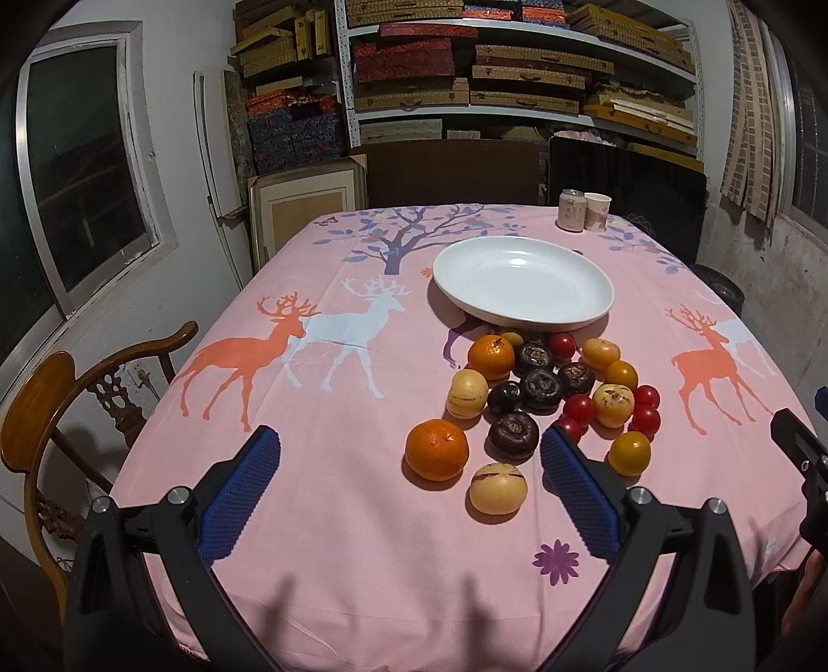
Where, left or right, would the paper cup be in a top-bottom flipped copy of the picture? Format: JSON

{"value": "right"}

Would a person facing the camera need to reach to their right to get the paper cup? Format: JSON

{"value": "no"}

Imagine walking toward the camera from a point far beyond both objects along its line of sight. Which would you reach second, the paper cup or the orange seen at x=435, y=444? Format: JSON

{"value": "the orange"}

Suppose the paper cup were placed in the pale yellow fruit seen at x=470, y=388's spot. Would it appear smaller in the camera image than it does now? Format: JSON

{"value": "no"}

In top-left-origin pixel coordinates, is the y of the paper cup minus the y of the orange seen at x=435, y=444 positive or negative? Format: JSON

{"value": "negative"}

